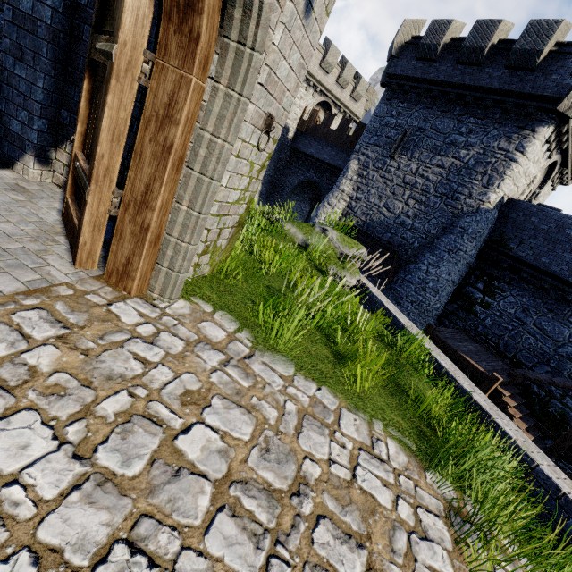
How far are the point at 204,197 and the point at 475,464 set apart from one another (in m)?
3.73

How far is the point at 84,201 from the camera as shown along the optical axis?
9.28 feet

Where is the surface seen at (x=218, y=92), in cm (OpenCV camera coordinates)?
(-58, -167, 247)

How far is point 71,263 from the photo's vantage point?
10.2ft

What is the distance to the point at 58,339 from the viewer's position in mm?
2268

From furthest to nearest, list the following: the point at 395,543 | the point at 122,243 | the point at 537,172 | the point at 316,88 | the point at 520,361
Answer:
the point at 316,88
the point at 537,172
the point at 520,361
the point at 122,243
the point at 395,543

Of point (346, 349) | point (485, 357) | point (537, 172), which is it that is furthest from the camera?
point (537, 172)

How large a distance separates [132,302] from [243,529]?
2.30 meters

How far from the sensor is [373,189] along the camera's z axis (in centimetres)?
1906

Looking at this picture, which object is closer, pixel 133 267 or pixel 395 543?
pixel 395 543

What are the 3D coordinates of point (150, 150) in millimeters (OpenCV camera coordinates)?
(-1238, -1238, 2615)

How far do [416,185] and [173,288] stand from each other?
694 inches

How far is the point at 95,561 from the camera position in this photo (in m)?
1.35

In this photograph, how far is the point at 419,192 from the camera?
1695 cm

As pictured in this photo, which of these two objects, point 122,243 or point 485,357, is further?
point 485,357

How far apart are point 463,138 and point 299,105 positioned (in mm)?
16754

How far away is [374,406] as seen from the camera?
11.2 ft

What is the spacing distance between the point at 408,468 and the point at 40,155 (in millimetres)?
6337

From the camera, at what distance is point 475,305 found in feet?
53.0

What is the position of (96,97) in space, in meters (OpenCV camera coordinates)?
(-2.00, -1.99, 3.03)

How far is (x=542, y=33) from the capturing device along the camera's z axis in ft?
41.4

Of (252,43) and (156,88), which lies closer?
(252,43)

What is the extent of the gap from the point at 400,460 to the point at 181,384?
7.33 feet
